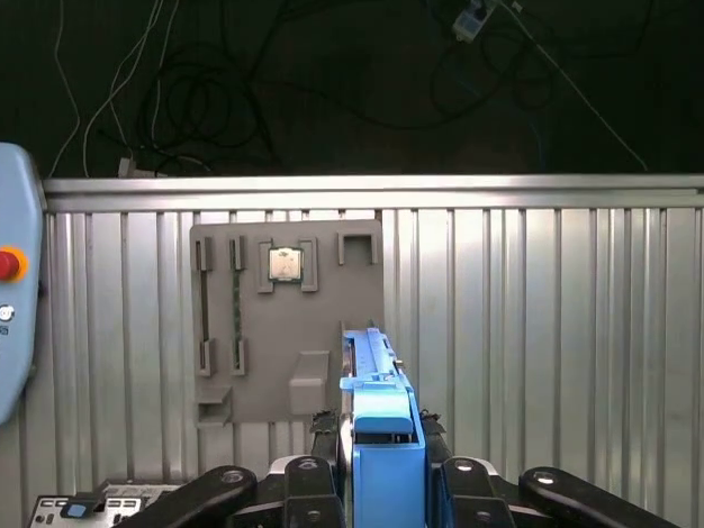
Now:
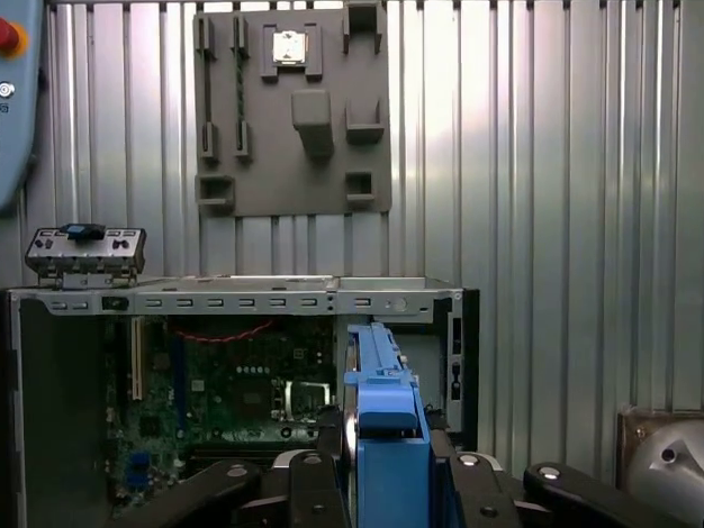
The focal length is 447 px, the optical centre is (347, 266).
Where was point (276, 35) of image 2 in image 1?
[272, 252]
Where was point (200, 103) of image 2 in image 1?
[197, 318]
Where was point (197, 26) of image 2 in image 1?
[194, 244]
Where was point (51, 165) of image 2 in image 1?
[50, 371]
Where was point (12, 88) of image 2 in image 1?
[12, 310]
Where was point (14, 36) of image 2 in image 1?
[14, 263]
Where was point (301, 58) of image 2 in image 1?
[297, 275]
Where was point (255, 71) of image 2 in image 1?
[252, 284]
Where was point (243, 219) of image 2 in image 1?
[241, 425]
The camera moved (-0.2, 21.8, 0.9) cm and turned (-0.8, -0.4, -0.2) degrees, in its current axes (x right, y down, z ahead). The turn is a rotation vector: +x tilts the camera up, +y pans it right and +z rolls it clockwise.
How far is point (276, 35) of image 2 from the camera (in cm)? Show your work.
In image 1: (272, 252)
Lens distortion: small
Corrected for the turn = (272, 252) rotated by (0.8, 0.4, 0.2) degrees = (275, 246)
Shift in y = 246 - 35 = 211 px
Pixels from centre = 246 - 266 = -20 px
Depth = (focal length * move down - pixels from centre * move ahead) / shift = (447 * 21.8 - (-20) * 0.9) / 211 = (9744.6 - (-18)) / 211 = 9762.6 / 211 = 46.3 cm
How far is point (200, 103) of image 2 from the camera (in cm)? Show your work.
In image 1: (197, 318)
Lens distortion: small
Corrected for the turn = (197, 318) rotated by (0.8, 0.4, 0.2) degrees = (201, 311)
Shift in y = 311 - 103 = 208 px
Pixels from centre = 311 - 266 = 45 px
Depth = (focal length * move down - pixels from centre * move ahead) / shift = (447 * 21.8 - 45 * 0.9) / 208 = (9744.6 - 40.5) / 208 = 9704.1 / 208 = 46.7 cm
